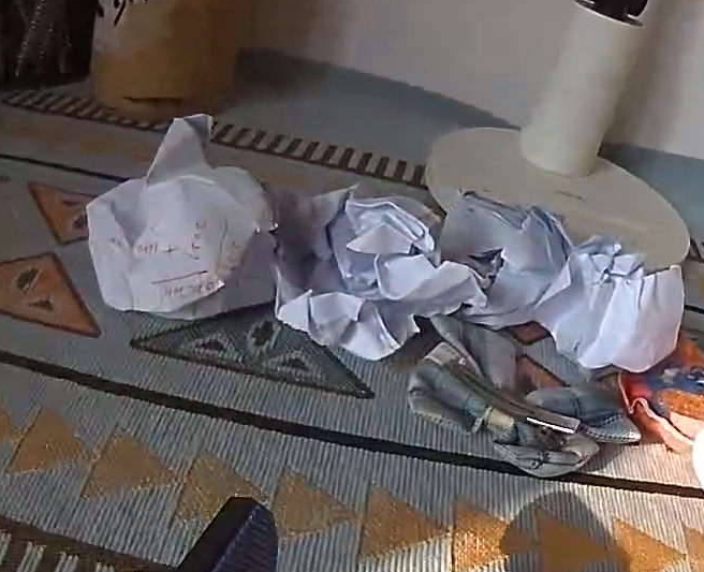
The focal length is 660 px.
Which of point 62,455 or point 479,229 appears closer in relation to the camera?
point 62,455

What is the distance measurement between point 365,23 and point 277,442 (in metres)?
0.315

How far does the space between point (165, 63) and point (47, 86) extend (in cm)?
10.4

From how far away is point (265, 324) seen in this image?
0.797ft

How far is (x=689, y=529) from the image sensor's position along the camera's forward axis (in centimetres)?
19.0

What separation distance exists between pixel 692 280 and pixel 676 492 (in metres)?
0.170

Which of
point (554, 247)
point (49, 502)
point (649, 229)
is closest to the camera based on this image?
point (49, 502)

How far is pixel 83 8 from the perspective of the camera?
37.7 centimetres

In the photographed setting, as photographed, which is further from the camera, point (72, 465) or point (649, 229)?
point (649, 229)

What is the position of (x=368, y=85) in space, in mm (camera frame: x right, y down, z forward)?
(8, -136, 436)

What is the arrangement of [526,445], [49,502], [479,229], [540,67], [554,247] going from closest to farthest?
[49,502]
[526,445]
[554,247]
[479,229]
[540,67]

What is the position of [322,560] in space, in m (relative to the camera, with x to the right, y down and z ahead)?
(-0.010, 0.073, 0.167)

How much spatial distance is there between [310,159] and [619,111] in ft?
0.732

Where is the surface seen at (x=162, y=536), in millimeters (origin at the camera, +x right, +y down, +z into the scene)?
(-54, 65, 165)

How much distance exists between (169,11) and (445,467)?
0.275 m

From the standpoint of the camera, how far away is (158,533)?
165 millimetres

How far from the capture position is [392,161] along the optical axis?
37.7 cm

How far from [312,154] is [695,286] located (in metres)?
0.227

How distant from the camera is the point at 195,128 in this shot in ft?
0.726

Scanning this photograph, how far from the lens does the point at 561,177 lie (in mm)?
366

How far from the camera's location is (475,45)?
41.7 centimetres

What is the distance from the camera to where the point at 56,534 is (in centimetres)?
15.7

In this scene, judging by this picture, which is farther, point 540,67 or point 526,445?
point 540,67
